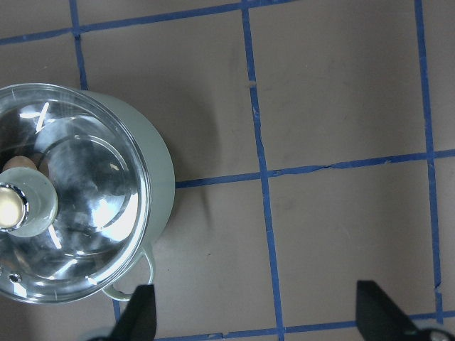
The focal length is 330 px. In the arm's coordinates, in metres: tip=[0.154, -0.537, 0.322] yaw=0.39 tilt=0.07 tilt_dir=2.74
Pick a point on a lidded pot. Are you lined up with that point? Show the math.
Lidded pot: at (159, 177)
Where the gripper would land: (248, 200)
Error right in the image: about -0.108 m
Error up in the image: about 0.040 m
Image right, in the arm's axes = (cos(yaw), sin(yaw)) = (cos(0.39), sin(0.39)) = (0.925, 0.380)
Image up, in the arm's axes = (-sin(yaw), cos(yaw)) = (-0.380, 0.925)
Move = error right * image right + error up * image up = -0.108 * (0.925, 0.380) + 0.040 * (-0.380, 0.925) = (-0.115, -0.004) m
Target = tip + move = (0.154, -0.537) + (-0.115, -0.004) = (0.039, -0.541) m
Distance to move = sqrt((-0.115)^2 + (-0.004)^2) = 0.115 m
Lined up (within 0.02 m)? 0.115 >= 0.02, so no
